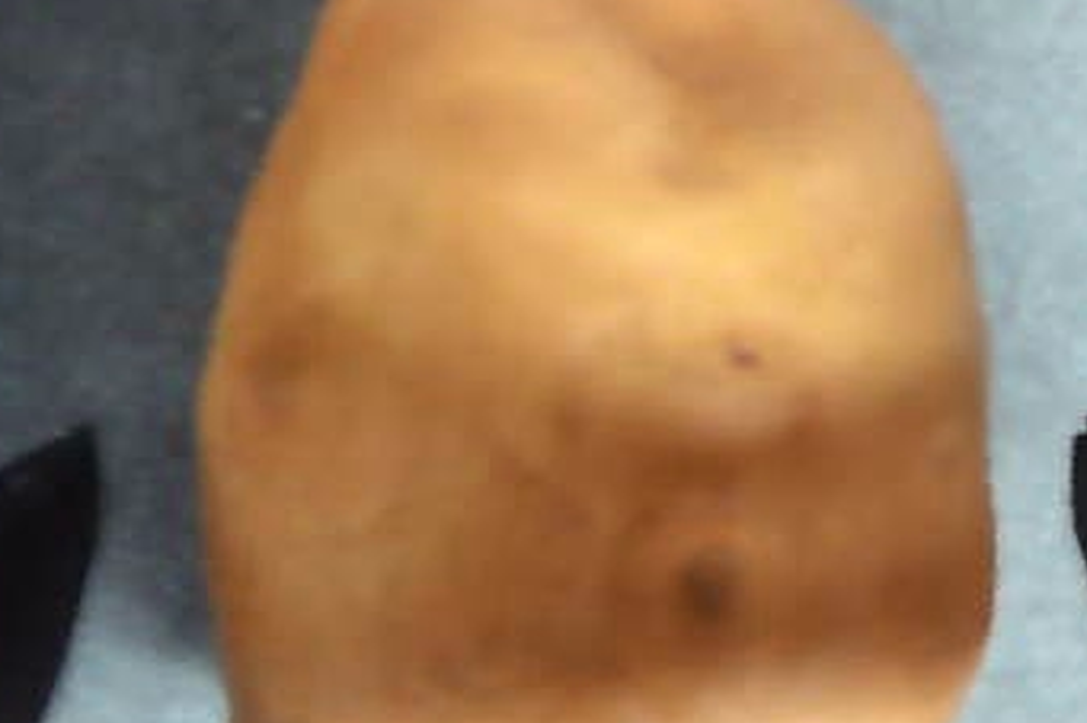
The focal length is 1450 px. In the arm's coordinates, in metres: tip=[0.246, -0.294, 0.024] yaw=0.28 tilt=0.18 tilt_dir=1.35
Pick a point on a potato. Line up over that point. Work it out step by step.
Potato: at (599, 433)
Where the gripper would land: (589, 471)
Offset right in the image ≈ -0.002 m
Offset up in the image ≈ 0.018 m
Image right, in the arm's axes = (cos(yaw), sin(yaw)) = (cos(0.28), sin(0.28)) = (0.961, 0.276)
Image up, in the arm's axes = (-sin(yaw), cos(yaw)) = (-0.276, 0.961)
Move = offset right × image right + offset up × image up = -0.002 × (0.961, 0.276) + 0.018 × (-0.276, 0.961) = (-0.007, 0.017) m
Goal = tip + move = (0.246, -0.294) + (-0.007, 0.017) = (0.239, -0.277) m
Length of the move = √((-0.007)² + 0.017²) = 0.018 m
Lined up before moving (within 0.02 m)? 0.018 < 0.02, so yes
